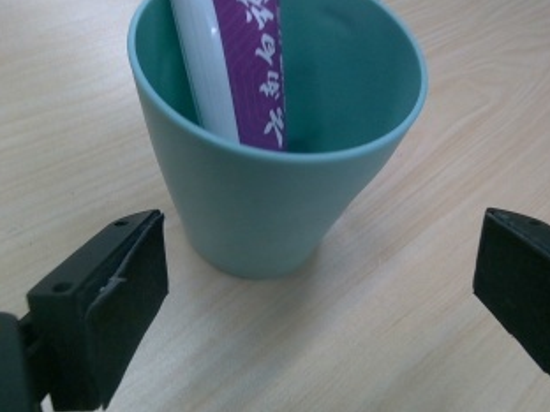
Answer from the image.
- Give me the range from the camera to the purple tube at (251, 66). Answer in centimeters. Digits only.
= 12.3
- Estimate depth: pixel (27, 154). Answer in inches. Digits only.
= 7.8
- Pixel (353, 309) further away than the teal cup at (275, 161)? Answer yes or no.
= yes
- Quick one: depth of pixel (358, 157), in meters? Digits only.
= 0.093
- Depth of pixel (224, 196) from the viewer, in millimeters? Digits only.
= 110
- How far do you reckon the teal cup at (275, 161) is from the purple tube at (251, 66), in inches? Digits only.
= 1.9
